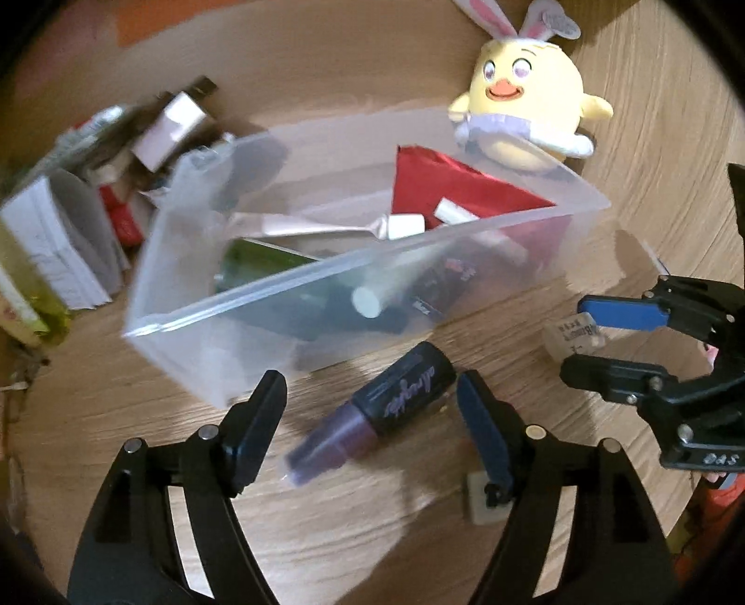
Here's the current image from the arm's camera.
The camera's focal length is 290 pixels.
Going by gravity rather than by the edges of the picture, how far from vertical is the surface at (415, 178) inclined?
approx. 13°

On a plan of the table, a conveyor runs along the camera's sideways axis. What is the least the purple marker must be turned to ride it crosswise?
approx. 51°

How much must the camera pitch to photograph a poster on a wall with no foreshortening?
approx. 52°

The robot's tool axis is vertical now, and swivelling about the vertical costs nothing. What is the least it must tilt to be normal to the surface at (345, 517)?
approx. 0°

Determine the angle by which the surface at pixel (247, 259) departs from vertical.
approx. 68°

